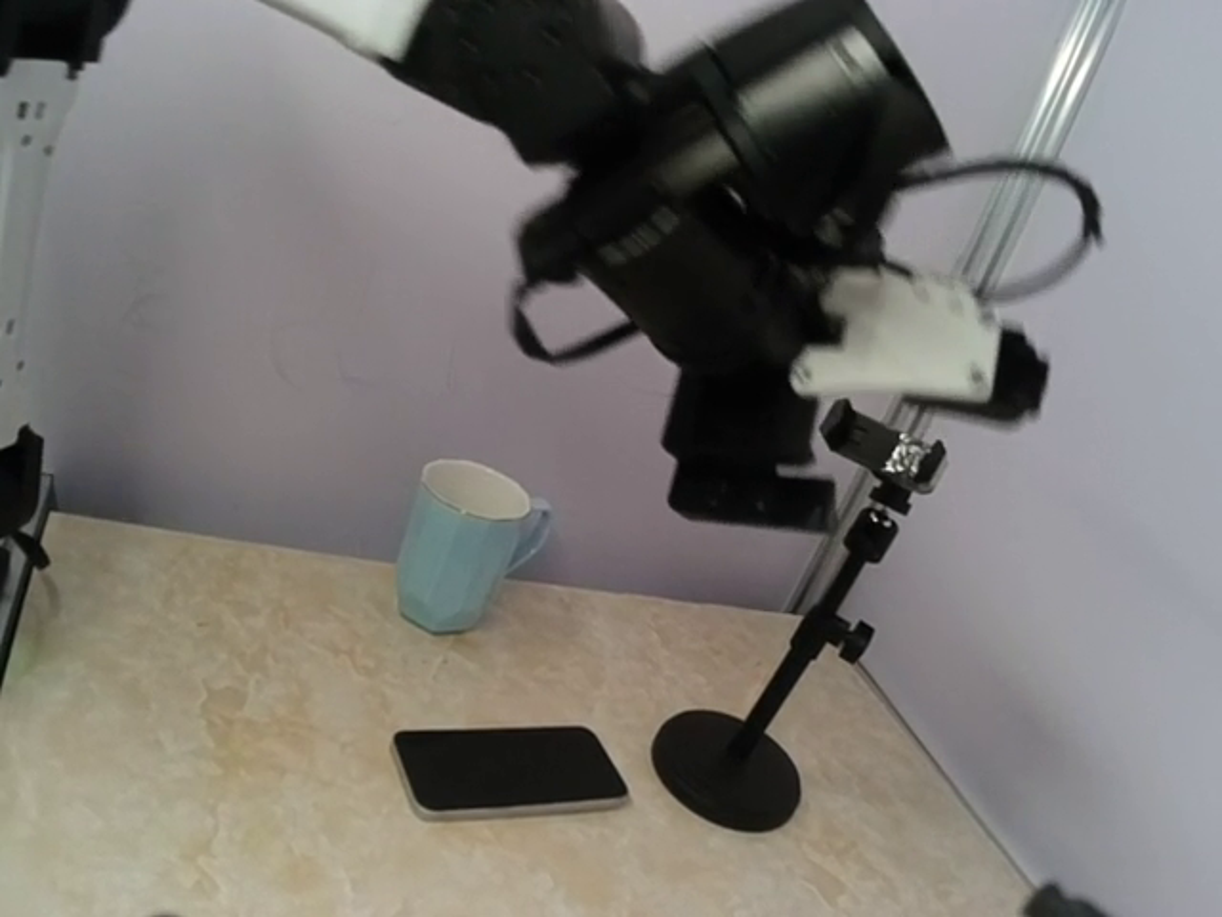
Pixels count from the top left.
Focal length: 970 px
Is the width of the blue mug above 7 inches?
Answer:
no
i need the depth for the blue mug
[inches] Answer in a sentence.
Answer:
Looking through the camera, the blue mug is about 25.9 inches away.
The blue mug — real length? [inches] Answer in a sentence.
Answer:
Taking its longest dimension, the blue mug measures about 4.9 inches.
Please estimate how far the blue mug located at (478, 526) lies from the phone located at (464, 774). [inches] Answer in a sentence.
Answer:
The estimated distance from the phone located at (464, 774) to the blue mug located at (478, 526) is 6.6 inches.
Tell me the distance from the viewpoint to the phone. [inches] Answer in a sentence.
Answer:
The phone has a depth from the camera of 22.6 inches.
